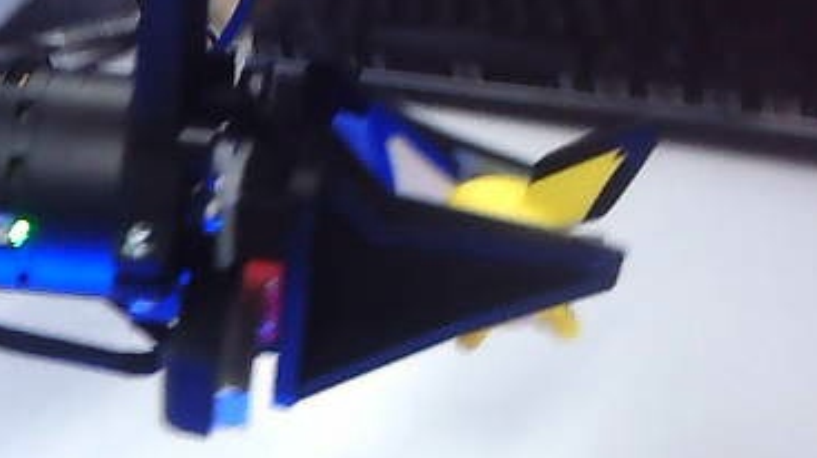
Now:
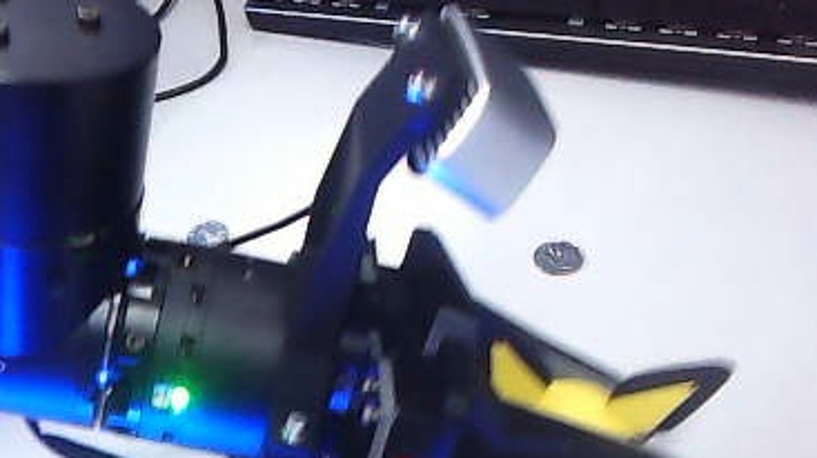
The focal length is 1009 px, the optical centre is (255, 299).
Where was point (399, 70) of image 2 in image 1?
moved
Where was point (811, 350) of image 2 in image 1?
[790, 408]
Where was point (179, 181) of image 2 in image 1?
hidden
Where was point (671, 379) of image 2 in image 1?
moved
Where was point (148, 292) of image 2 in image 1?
moved
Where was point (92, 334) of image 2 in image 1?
moved
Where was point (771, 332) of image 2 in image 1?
[751, 390]
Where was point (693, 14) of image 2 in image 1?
[679, 78]
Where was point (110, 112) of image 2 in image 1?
moved
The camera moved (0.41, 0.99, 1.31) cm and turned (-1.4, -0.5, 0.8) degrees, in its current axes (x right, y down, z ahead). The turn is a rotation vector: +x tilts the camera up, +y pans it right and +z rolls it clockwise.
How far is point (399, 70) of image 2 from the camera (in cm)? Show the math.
Match in image 1: it moved, so can't triangulate
Depth by eye ≈ 23.9 cm
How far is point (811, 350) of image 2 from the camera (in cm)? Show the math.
Match in image 1: (790, 408)
Lens distortion: small
Without the rotation = (790, 408) rotated by (1.4, 0.5, -0.8) degrees = (801, 376)
Parallax in y = 376 − 350 = 26 px
Pixels from centre = 376 − 299 = 77 px
Depth = (focal length × move down − pixels from centre × move ahead) ÷ parallax = (1009 × 0.99 − 77 × 1.31) ÷ 26 = (998.91 − 100.87) ÷ 26 = 898.04 ÷ 26 = 34.5 cm
